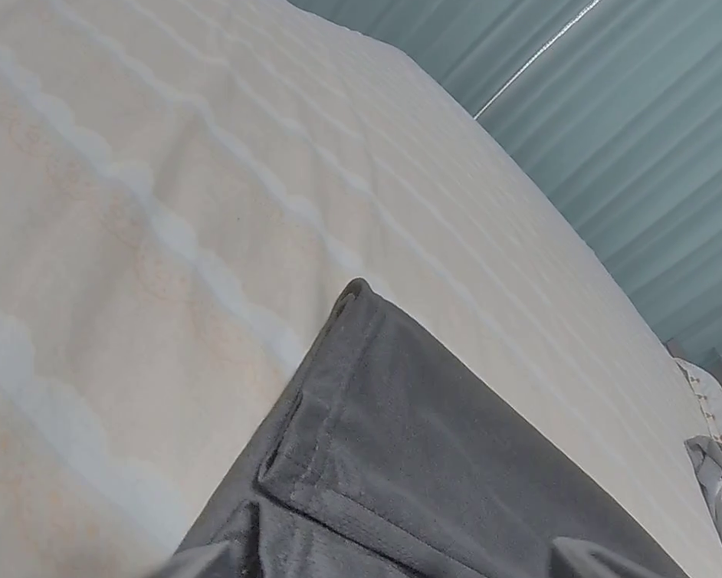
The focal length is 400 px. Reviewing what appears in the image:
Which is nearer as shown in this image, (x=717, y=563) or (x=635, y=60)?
(x=717, y=563)

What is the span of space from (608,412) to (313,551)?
37.2 centimetres

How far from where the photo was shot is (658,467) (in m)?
0.366

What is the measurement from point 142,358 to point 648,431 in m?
0.555

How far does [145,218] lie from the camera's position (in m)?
0.143

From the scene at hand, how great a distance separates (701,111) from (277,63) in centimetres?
161.3

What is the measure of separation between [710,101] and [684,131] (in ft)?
0.517

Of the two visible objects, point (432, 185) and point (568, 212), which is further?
point (568, 212)

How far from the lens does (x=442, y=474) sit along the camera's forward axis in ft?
0.458

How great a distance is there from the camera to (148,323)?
4.67 inches

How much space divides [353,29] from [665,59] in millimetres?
1169

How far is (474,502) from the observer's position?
0.140 metres

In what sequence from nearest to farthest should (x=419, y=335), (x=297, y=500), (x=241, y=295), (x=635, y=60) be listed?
(x=297, y=500) → (x=241, y=295) → (x=419, y=335) → (x=635, y=60)

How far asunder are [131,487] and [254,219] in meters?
0.128

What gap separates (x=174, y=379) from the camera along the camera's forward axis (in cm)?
11.3

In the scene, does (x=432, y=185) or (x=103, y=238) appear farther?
(x=432, y=185)

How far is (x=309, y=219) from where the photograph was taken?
213 millimetres

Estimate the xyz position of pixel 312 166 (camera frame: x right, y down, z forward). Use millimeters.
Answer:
(-31, -78, 253)

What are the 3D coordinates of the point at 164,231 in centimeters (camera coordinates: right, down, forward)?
(-7.4, -2.3, 14.5)

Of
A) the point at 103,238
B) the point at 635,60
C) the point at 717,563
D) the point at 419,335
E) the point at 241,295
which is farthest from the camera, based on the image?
the point at 635,60

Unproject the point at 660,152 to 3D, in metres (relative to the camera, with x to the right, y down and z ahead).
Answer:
(1.115, -0.566, 1.263)

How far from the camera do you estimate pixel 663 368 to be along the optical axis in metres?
0.875

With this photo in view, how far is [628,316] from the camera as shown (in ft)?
3.044
